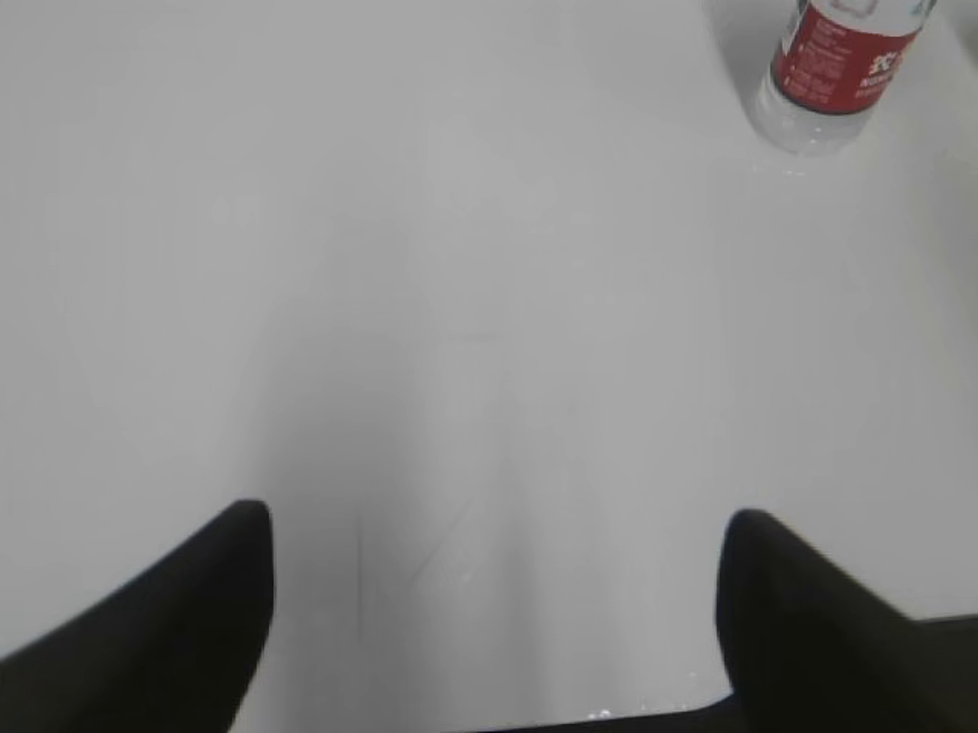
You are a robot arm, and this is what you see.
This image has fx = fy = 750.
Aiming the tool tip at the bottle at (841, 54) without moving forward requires 0.160 metres to the right and 0.071 metres up.
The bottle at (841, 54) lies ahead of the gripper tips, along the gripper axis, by 0.279 metres.
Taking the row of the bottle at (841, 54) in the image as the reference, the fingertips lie below it.
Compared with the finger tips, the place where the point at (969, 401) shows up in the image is higher.
